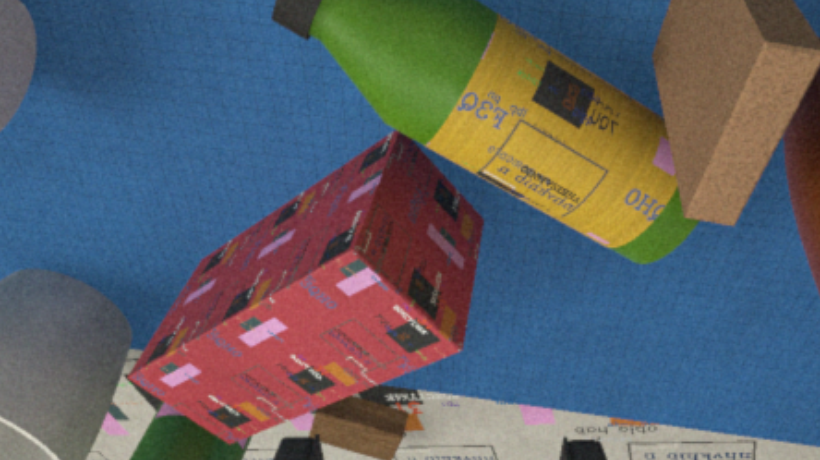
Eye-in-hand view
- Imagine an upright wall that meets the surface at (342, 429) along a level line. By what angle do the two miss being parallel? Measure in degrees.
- 88 degrees
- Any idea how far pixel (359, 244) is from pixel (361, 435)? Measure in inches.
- 9.4 inches
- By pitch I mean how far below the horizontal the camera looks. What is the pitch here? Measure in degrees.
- 48 degrees
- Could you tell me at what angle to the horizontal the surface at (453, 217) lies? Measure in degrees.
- 90 degrees
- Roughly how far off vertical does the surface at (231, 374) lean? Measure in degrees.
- 90 degrees
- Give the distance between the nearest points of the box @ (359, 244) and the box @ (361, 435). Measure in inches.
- 2.5 inches
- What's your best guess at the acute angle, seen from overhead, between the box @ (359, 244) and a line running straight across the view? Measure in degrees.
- 41 degrees
